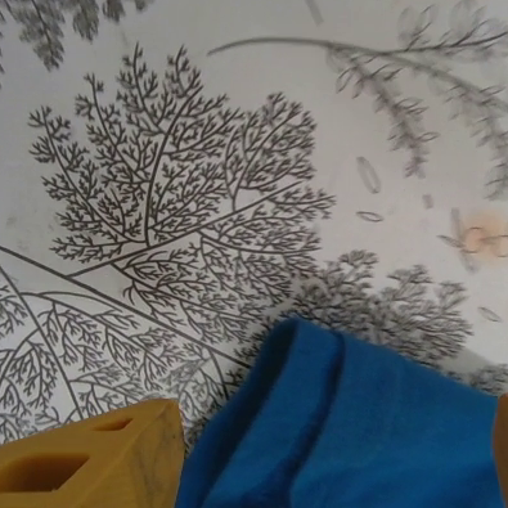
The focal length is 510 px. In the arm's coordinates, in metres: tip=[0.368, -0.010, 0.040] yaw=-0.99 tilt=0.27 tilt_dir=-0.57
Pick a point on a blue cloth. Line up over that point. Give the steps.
Blue cloth: at (342, 441)
Going straight down, the gripper lands at: (314, 361)
Error right in the picture ≈ 0.006 m
Error up in the picture ≈ -0.020 m
Picture right, in the arm's axes = (cos(yaw), sin(yaw)) = (cos(-0.99), sin(-0.99)) = (0.549, -0.836)
Picture up, in the arm's axes = (-sin(yaw), cos(yaw)) = (0.836, 0.549)
Move = error right * picture right + error up * picture up = 0.006 * (0.549, -0.836) + (-0.020) * (0.836, 0.549) = (-0.013, -0.016) m
New position = tip + move = (0.368, -0.010) + (-0.013, -0.016) = (0.355, -0.026) m
Distance to move = sqrt((-0.013)^2 + (-0.016)^2) = 0.021 m
Already lined up (within 0.02 m)? 0.021 >= 0.02, so no
